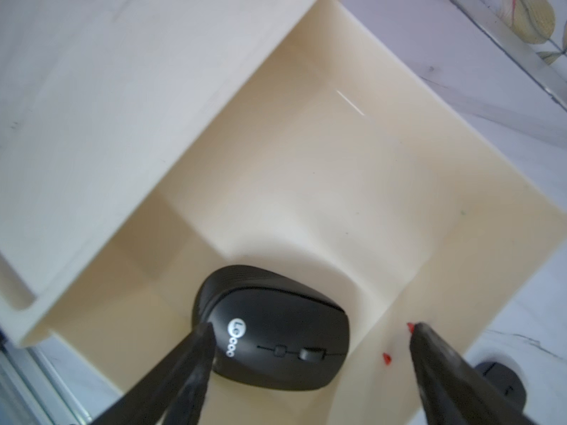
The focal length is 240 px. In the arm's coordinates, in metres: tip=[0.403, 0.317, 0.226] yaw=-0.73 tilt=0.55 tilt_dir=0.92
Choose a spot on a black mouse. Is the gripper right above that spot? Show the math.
Black mouse: pixel (282, 328)
Spot straight below the gripper: (316, 297)
Offset right in the image ≈ -0.020 m
Offset up in the image ≈ -0.015 m
Image right, in the arm's axes = (cos(yaw), sin(yaw)) = (cos(-0.73), sin(-0.73)) = (0.745, -0.667)
Image up, in the arm's axes = (-sin(yaw), cos(yaw)) = (0.667, 0.745)
Move = offset right × image right + offset up × image up = -0.020 × (0.745, -0.667) + (-0.015) × (0.667, 0.745) = (-0.025, 0.002) m
New position = tip + move = (0.403, 0.317) + (-0.025, 0.002) = (0.378, 0.319) m
Distance to move = √((-0.025)² + 0.002²) = 0.025 m
Lined up (within 0.02 m)? 0.025 ≥ 0.02, so no
